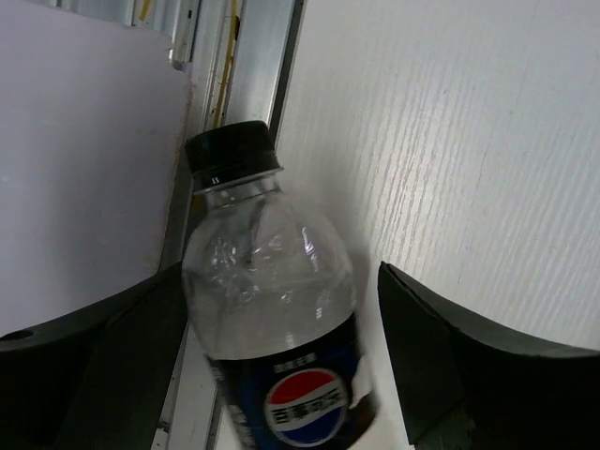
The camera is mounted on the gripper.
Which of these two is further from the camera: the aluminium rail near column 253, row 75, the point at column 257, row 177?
The aluminium rail near column 253, row 75
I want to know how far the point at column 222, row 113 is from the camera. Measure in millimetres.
Roughly 149 millimetres
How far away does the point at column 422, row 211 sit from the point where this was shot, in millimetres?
Roughly 156 millimetres
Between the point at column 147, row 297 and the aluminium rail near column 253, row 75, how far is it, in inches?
Roughly 3.7 inches
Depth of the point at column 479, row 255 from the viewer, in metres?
Roughly 0.159 metres
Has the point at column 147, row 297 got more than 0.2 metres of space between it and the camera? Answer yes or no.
No
